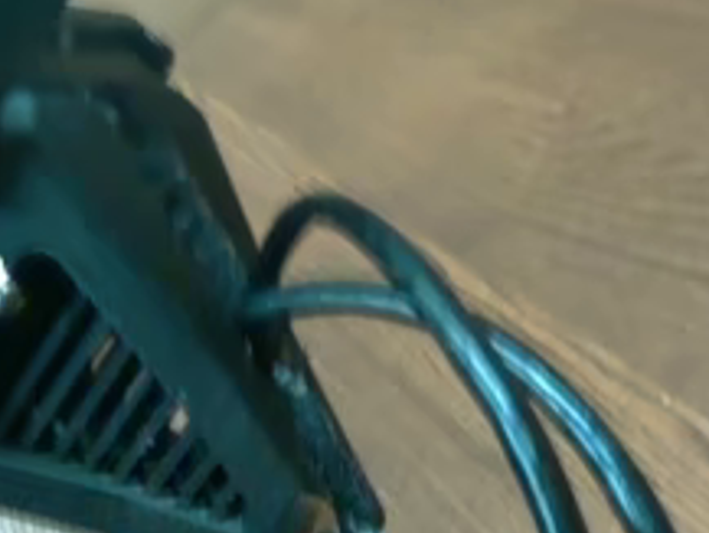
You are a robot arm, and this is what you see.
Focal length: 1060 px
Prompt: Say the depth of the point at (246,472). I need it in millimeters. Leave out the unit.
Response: 147

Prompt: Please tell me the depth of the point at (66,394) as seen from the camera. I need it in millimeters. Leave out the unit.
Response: 154

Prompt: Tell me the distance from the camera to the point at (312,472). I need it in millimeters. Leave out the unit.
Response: 149

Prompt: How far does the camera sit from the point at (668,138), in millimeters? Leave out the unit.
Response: 595

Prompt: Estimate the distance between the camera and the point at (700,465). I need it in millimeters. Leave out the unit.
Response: 457

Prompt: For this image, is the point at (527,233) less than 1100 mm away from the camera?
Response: Yes.

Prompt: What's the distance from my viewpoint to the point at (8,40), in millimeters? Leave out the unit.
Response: 148

